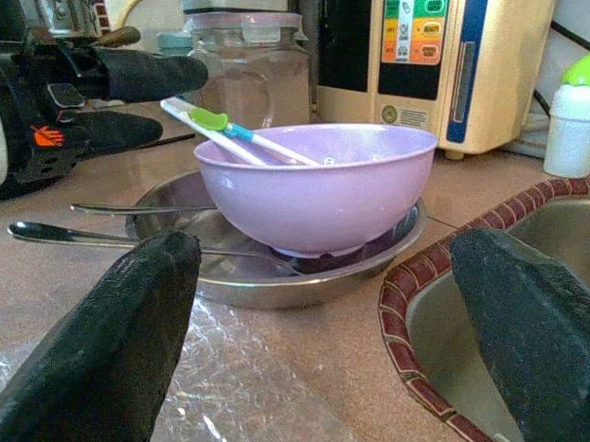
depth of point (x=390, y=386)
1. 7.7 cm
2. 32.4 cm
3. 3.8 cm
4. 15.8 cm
4
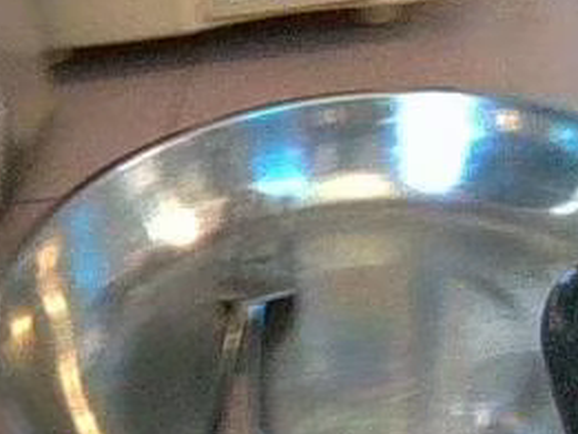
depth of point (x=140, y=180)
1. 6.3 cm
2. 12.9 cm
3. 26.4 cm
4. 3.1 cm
3
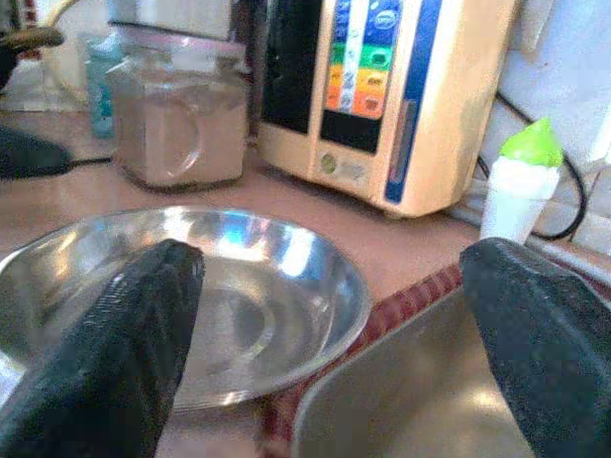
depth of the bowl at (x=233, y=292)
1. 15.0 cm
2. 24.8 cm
2
